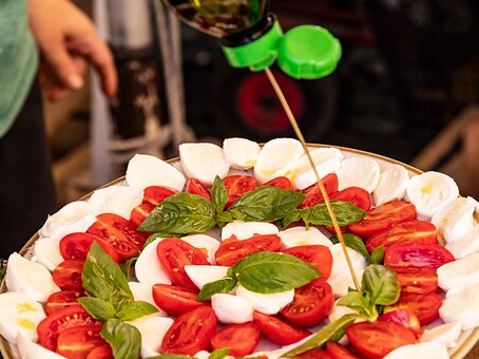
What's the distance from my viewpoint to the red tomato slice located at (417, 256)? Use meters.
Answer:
1.054 m.
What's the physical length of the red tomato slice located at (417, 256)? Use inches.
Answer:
2.1 in.
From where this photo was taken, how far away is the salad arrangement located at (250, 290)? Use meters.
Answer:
1.019 m.
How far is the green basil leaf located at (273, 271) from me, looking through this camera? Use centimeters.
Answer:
102.1 cm.
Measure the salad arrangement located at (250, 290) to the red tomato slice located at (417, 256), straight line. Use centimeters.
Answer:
14.1 cm.
